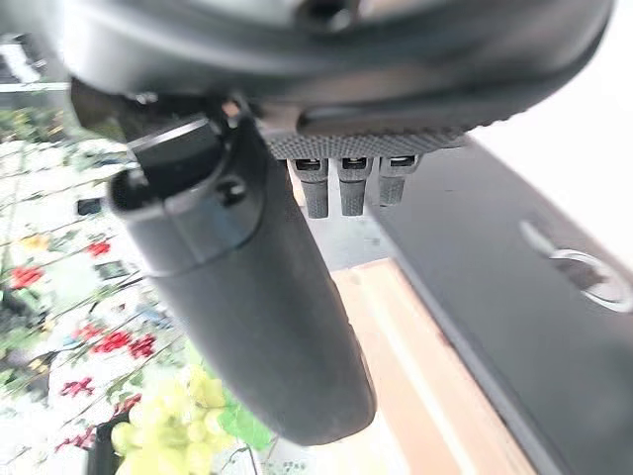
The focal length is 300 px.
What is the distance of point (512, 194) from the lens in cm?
55.2

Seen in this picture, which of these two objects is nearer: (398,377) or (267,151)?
(267,151)

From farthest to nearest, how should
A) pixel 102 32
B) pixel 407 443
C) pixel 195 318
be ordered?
pixel 407 443 > pixel 195 318 > pixel 102 32

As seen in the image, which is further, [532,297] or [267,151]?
[532,297]

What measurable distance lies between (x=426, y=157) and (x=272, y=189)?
612 mm

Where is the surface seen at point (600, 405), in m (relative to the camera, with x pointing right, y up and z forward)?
(0.325, -0.181, 0.333)

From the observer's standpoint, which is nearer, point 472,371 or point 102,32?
point 102,32

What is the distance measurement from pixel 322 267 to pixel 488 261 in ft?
1.472

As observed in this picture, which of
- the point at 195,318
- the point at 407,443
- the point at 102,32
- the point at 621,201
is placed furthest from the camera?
the point at 621,201

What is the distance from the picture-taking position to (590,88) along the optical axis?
46.5cm

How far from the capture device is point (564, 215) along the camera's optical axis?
53.2 cm

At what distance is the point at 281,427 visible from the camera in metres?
0.081

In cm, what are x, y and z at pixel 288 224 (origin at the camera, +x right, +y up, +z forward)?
(-0.6, 0.5, 6.3)

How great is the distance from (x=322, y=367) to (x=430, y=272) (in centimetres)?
38.1

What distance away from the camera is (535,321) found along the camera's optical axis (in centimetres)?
39.1

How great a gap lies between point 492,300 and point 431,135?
0.403 meters

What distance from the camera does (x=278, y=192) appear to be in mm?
61

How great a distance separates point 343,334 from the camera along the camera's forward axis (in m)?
0.081

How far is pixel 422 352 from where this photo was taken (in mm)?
372

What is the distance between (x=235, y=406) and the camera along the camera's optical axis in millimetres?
297

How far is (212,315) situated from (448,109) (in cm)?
6.1

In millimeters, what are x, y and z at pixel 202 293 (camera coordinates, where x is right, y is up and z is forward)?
(-23, -9, 59)

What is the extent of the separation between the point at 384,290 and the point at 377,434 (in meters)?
0.176
